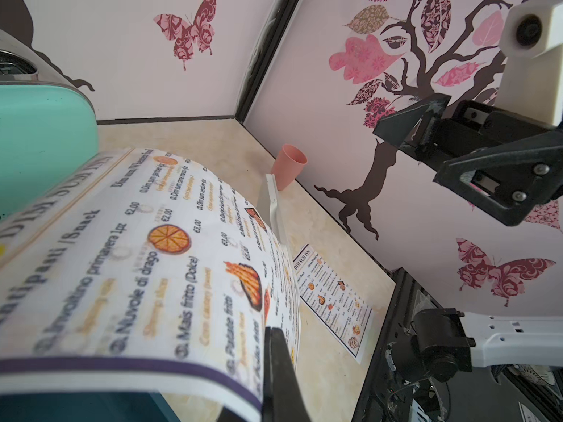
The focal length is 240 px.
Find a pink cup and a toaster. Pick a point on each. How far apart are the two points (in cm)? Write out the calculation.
Pink cup: pixel (289, 165), depth ≈ 62.3 cm
Toaster: pixel (4, 125), depth ≈ 23.2 cm
Offset across the image ≈ 32.4 cm
Depth offset = 62.3 - 23.2 = 39.1 cm
Straight-line distance = √(offset across the image² + depth offset²) = √(32.4² + 39.1²) = 50.8 cm
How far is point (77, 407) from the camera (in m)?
0.250
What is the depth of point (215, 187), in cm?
13.4
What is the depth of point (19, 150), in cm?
25.5
